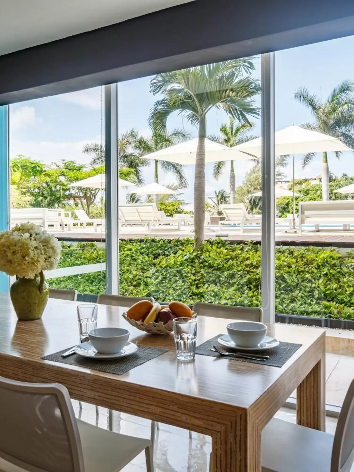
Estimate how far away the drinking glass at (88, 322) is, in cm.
187.3
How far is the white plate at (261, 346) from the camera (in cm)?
171.1
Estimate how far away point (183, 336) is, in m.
1.563
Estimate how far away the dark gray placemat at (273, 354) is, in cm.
166.2
